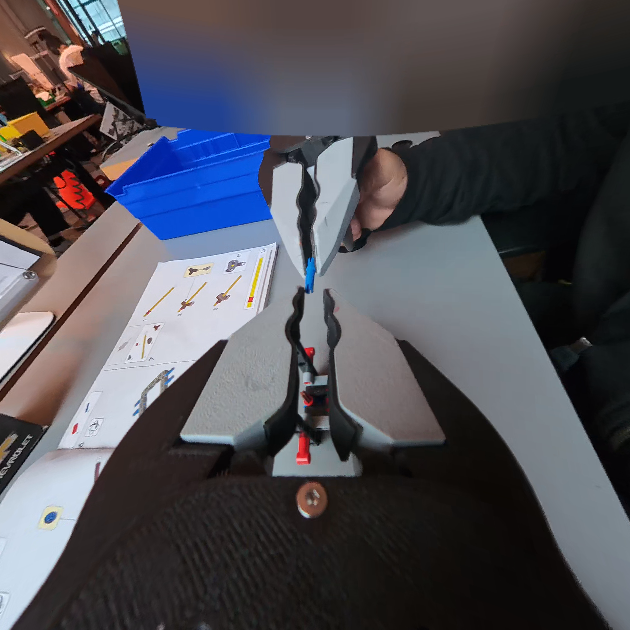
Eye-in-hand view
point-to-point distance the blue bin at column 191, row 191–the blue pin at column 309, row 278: 0.33 m.
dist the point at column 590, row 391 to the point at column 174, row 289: 0.44 m.
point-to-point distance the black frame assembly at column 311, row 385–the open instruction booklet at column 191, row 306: 0.21 m.
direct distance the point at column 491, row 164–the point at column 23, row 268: 0.59 m.
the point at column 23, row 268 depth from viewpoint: 0.35 m.
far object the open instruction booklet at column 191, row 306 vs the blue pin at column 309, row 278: The open instruction booklet.
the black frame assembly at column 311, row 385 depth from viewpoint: 0.21 m.
